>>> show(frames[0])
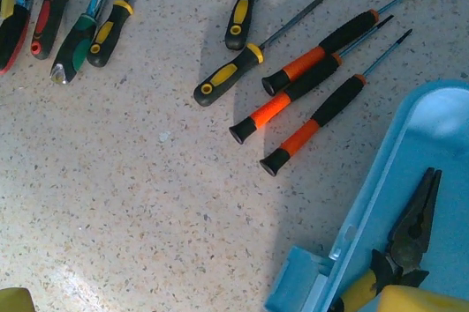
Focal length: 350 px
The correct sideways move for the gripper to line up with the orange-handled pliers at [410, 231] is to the right.
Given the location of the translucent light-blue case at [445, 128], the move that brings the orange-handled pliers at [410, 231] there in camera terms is 21 mm right, 65 mm up and 2 mm back.
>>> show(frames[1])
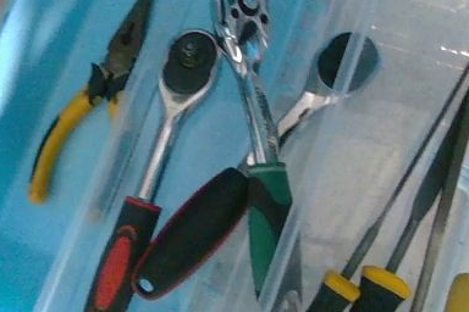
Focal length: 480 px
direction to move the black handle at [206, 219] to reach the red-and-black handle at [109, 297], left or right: left
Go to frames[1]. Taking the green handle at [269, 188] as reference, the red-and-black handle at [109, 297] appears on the left side in the photo.
